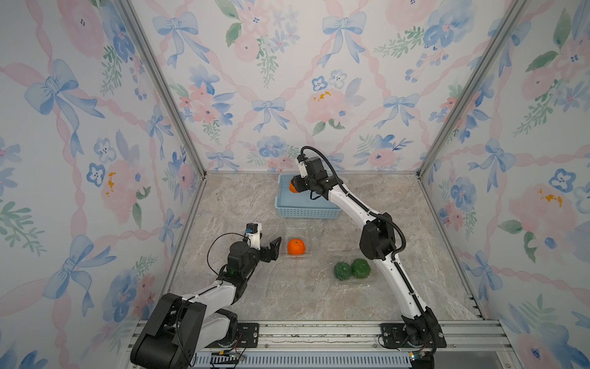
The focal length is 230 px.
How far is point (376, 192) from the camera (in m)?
1.15
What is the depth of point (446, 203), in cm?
107.1
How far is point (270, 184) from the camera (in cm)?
118.6
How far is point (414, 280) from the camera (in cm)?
87.2
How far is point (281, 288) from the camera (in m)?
0.86
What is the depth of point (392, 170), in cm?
126.6
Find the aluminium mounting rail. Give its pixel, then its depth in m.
(454, 349), 0.743 m
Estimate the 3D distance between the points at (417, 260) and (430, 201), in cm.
39.3
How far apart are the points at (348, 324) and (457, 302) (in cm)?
40.9
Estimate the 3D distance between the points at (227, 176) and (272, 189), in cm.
26.0
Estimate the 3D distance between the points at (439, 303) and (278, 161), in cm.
92.4
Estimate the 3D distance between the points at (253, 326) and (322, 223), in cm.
48.9
